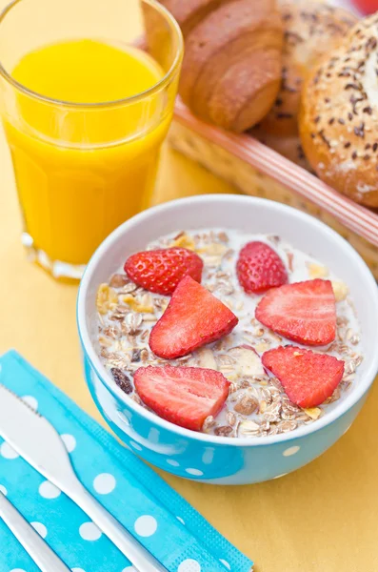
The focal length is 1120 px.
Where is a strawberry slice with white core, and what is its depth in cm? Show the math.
Pixel: (182, 393)
Edge pixels: (135, 385), (225, 400)
Span in pixels = √((225 − 135)² + (400 − 385)²) = 91 px
Physical span ≈ 3.8 cm
Depth = focal length × physical span ÷ span in pixels = 1120 × 3.8 ÷ 91 = 46.8 cm
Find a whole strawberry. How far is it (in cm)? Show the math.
Pixel: (163, 269)
Edge pixels: (126, 272), (203, 265)
Span in pixels = √((203 − 126)² + (272 − 265)²) = 77 px
Physical span ≈ 3.5 cm
Depth = focal length × physical span ÷ span in pixels = 1120 × 3.5 ÷ 77 = 50.9 cm
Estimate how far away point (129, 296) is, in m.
0.51
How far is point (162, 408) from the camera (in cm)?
46.0
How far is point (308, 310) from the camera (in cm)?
49.9
